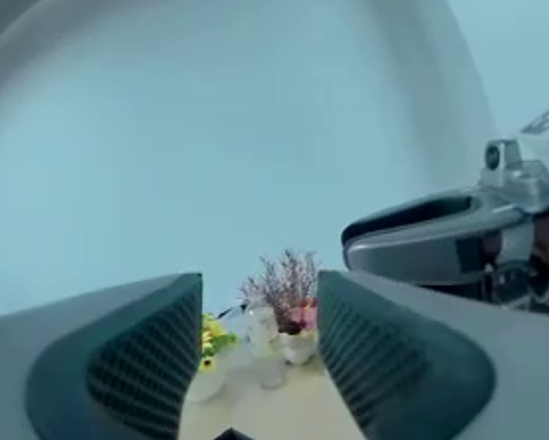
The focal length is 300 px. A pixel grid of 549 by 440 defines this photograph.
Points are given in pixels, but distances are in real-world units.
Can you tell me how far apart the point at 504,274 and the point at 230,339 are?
655mm

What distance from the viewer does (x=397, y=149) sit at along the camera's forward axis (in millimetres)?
1009

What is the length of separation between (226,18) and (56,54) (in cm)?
122.4

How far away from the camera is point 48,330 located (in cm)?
6.7

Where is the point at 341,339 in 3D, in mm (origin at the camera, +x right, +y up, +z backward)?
(26, -47, -117)

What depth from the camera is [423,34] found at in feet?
2.97

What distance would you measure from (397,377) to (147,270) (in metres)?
1.45

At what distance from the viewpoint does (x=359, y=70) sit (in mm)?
995

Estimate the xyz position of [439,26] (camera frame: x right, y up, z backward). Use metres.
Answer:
(0.569, 0.610, -0.787)

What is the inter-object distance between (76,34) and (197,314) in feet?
6.62

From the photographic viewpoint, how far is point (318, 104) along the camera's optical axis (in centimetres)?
105.9

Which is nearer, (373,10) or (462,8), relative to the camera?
(462,8)

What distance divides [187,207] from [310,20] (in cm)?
94.5

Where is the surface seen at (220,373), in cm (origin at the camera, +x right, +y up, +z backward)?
(-11.9, -36.3, -69.5)

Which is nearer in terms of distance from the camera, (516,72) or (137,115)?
(516,72)

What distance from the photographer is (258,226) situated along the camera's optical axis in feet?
3.93

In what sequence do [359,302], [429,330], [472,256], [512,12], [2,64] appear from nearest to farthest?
[429,330], [359,302], [472,256], [512,12], [2,64]

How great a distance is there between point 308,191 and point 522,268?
988 mm

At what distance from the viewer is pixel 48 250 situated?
1.59 metres

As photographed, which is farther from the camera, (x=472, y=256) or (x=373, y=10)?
(x=373, y=10)

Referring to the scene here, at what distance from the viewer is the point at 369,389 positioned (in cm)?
10.5

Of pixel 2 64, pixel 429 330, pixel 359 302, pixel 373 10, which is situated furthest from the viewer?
pixel 2 64

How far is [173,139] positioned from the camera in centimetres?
124.6
